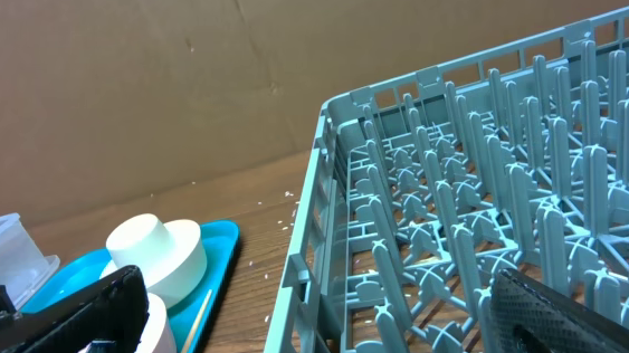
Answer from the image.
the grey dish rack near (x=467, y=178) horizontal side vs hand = Right
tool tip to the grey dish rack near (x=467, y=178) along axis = 28.9 centimetres
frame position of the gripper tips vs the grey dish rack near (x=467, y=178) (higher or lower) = Lower
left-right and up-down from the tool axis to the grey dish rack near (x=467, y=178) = Right 16.7 centimetres, down 12.3 centimetres
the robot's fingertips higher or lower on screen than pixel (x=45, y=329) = Higher
